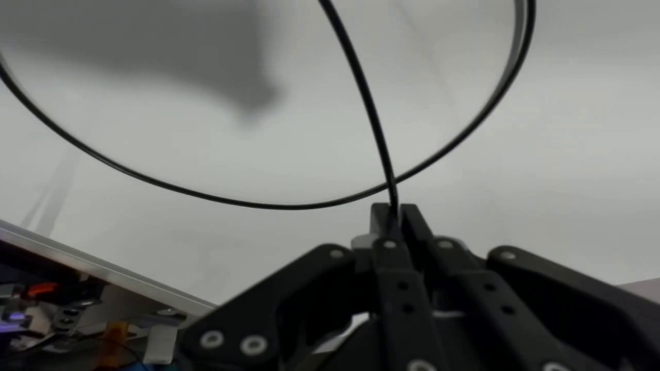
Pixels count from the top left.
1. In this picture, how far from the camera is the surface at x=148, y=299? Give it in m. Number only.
0.469
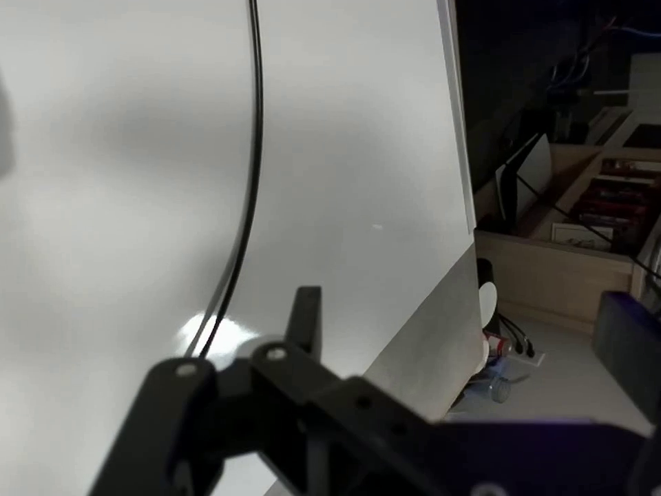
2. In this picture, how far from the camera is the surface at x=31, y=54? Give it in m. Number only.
0.197
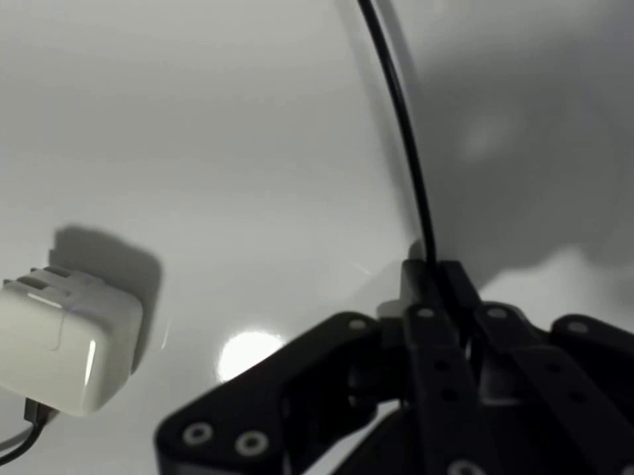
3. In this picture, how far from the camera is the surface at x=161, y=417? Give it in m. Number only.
0.220
